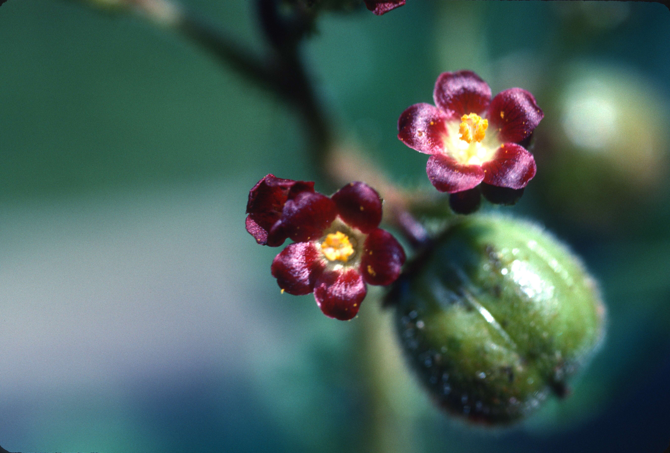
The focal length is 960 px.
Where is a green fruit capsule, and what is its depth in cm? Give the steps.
Location: (496, 318)
Opposite edges: (424, 382), (571, 253)
Apparent size = √((571 - 424)² + (382 - 253)²) = 196 px
Actual size ≈ 1.1 cm
Distance from the camera = focal length · actual size / apparent size = 960 · 1.1 / 196 = 5.4 cm
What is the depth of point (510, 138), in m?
0.050
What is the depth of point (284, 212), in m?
0.048
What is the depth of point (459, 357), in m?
0.054
